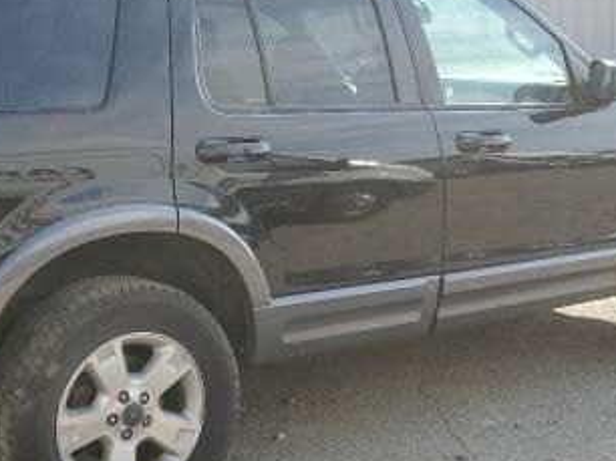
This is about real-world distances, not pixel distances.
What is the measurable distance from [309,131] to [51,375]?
1174 millimetres

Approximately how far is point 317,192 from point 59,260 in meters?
0.90

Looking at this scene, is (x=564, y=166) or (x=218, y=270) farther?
(x=564, y=166)

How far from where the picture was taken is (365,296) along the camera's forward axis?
147 inches

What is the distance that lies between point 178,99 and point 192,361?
31.5 inches

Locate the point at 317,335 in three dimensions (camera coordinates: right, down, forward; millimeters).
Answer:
(29, 355, 3662)

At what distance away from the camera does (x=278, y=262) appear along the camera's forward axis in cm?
350

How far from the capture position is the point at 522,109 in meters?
4.21

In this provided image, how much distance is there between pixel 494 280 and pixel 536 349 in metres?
1.19

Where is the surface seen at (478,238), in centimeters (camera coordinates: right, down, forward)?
(62, 3, 403)

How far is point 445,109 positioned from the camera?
13.0 ft

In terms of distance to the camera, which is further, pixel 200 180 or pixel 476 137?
pixel 476 137

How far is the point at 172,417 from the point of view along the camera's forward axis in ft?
10.6

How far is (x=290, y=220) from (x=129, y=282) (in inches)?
23.8

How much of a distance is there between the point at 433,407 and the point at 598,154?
121 cm

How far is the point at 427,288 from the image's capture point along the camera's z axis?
3.91 meters

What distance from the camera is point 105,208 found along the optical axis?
3060 millimetres

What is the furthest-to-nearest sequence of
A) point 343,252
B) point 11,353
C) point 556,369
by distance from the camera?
point 556,369 → point 343,252 → point 11,353

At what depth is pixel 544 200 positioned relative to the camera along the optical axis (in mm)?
4220

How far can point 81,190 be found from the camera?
303 cm

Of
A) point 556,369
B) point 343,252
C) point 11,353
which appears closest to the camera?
point 11,353

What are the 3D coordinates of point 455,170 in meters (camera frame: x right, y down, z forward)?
(0.53, -0.22, 3.91)
